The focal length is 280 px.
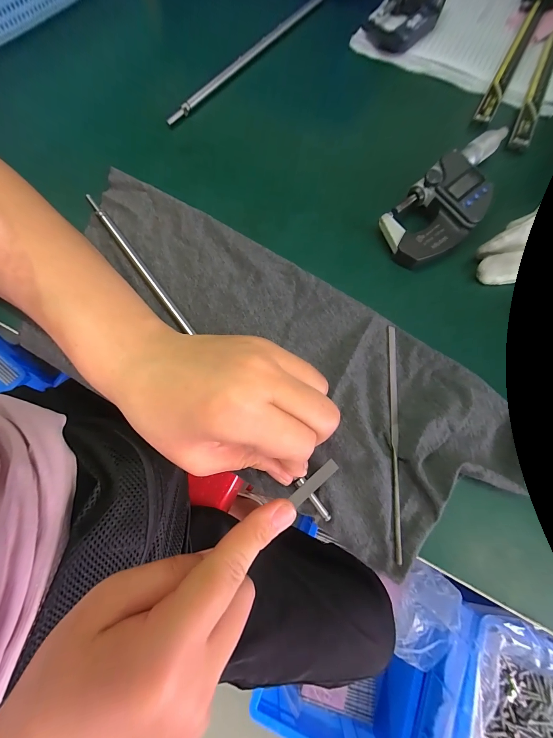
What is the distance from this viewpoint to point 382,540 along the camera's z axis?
15.4 cm

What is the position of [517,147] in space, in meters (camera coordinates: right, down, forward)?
(0.212, -0.194, 0.246)

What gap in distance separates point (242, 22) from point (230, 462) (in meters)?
0.547

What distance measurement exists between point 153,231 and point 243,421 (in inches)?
7.07

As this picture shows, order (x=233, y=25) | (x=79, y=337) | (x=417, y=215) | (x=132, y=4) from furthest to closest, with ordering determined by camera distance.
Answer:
(x=233, y=25)
(x=132, y=4)
(x=417, y=215)
(x=79, y=337)

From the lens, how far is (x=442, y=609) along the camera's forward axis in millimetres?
476

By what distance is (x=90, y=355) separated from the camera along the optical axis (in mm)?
140

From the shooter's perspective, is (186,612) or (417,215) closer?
(186,612)

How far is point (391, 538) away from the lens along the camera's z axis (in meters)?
0.153

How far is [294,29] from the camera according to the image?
302 millimetres

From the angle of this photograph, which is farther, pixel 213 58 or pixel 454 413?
pixel 213 58

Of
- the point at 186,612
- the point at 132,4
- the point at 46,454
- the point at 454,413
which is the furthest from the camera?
the point at 132,4

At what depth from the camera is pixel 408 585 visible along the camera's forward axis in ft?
1.707

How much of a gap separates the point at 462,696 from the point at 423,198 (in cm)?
74.8

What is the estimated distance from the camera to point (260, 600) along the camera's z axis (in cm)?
33.5

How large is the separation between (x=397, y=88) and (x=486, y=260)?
0.831 feet

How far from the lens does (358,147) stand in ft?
1.341

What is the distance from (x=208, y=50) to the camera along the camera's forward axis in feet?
1.365

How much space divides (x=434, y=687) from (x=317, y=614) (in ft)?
1.504

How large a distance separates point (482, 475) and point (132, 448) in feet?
0.951

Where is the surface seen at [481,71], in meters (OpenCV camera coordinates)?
(0.203, -0.296, 0.279)

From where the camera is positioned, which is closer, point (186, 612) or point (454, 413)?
point (186, 612)

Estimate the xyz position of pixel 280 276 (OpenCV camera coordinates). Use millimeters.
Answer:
(3, -67, 202)
